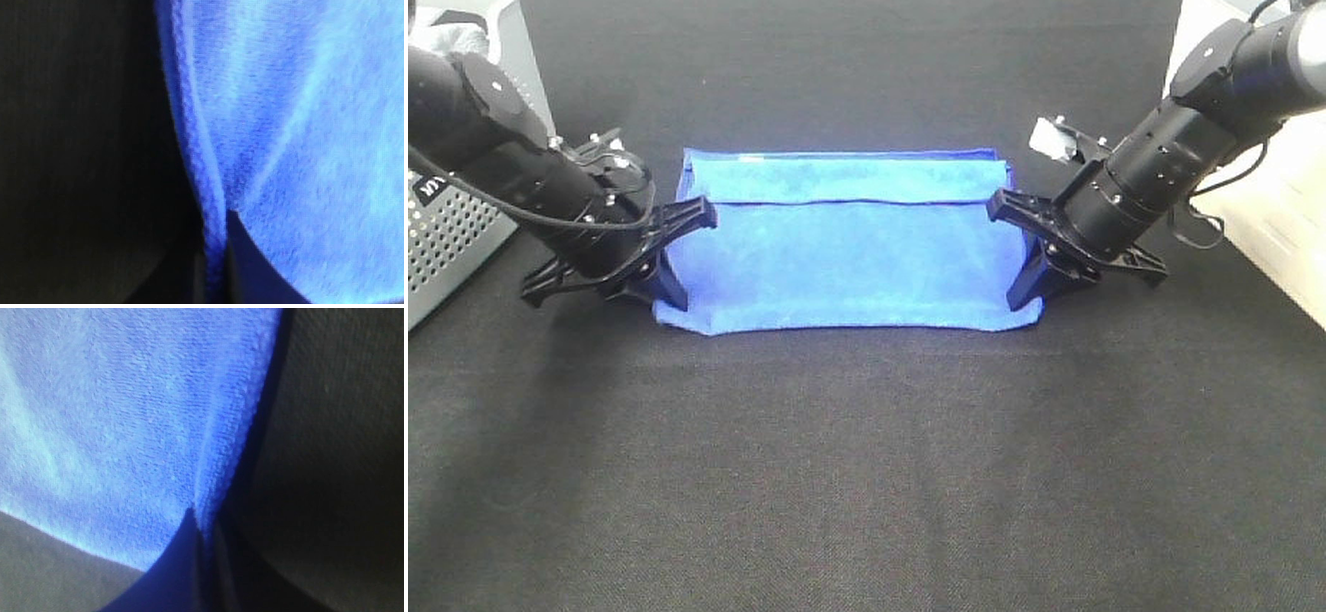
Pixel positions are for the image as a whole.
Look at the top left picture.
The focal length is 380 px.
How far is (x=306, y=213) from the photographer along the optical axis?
12.7cm

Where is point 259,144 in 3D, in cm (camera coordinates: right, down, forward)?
(1.8, -0.2, 11.6)

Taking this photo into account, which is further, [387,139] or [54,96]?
[387,139]

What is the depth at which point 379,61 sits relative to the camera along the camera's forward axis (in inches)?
5.06

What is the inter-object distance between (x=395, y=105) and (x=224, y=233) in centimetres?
8.1

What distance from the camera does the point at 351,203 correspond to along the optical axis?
0.438ft

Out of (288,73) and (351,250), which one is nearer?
(288,73)

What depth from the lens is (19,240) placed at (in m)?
0.097

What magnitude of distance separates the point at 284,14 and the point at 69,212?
0.272ft

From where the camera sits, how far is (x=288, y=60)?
11.5 centimetres

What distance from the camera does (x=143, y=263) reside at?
113 mm

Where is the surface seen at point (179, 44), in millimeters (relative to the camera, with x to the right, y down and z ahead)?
(-6, -28, 99)

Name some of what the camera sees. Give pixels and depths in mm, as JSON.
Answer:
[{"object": "towel", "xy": [326, 126], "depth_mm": 125}]

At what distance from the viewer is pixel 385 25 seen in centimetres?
12.6

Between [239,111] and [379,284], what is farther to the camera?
[379,284]

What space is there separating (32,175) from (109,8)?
0.148ft

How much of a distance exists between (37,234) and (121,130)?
0.034 metres

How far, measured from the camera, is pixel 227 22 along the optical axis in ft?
0.346
